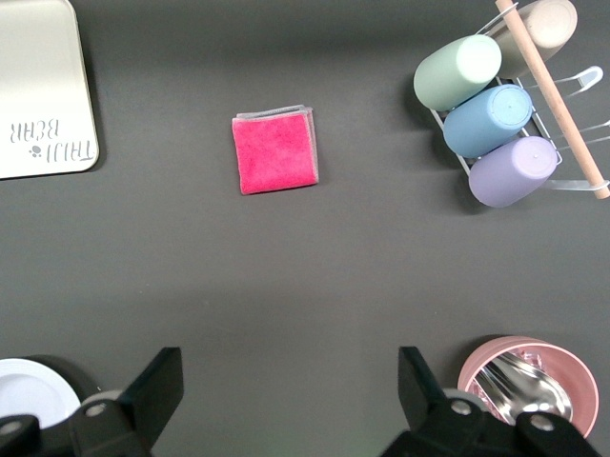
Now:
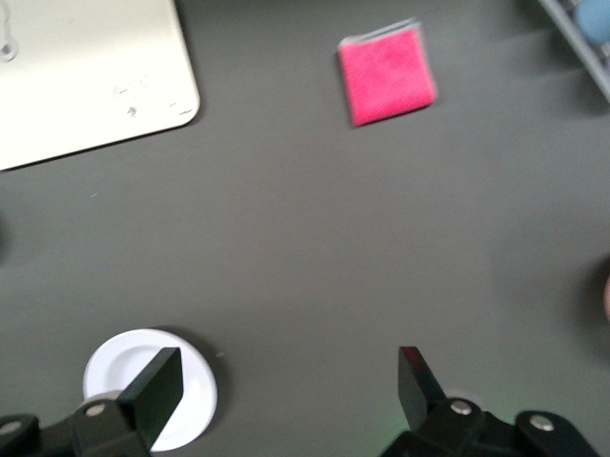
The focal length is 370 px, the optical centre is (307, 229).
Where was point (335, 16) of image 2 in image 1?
[235, 90]
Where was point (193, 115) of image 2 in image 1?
[93, 163]
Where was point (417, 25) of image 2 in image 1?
[308, 111]
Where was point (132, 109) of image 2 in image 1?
[36, 149]
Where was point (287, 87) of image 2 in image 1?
[184, 149]
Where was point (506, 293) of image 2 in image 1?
[373, 367]
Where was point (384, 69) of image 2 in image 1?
[272, 147]
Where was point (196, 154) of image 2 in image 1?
[93, 199]
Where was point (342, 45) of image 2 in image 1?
[236, 119]
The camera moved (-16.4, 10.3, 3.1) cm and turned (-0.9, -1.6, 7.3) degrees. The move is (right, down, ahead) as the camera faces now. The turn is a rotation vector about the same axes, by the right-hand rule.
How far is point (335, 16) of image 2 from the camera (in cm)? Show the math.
Same point in image 1: (235, 90)
Lens distortion: small
With the camera's turn undone = (235, 90) rotated by (0.9, 1.6, -7.3) degrees = (228, 94)
Parallax in x = 228 - 335 = -107 px
Pixels from centre = 228 - 307 = -79 px
Depth = (focal length · move right - pixels from centre · move ahead) / parallax = (370 · (-16.4) - (-79) · 3.1) / (-107) = (-6068 - (-244.9)) / (-107) = -5823.1 / (-107) = 54.4 cm
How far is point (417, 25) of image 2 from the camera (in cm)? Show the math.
Same point in image 1: (308, 111)
Lens distortion: small
With the camera's turn undone = (308, 111) rotated by (0.9, 1.6, -7.3) degrees = (303, 105)
Parallax in x = 303 - 417 = -114 px
Pixels from centre = 303 - 307 = -4 px
Depth = (focal length · move right - pixels from centre · move ahead) / parallax = (370 · (-16.4) - (-4) · 3.1) / (-114) = (-6068 - (-12.4)) / (-114) = -6055.6 / (-114) = 53.1 cm
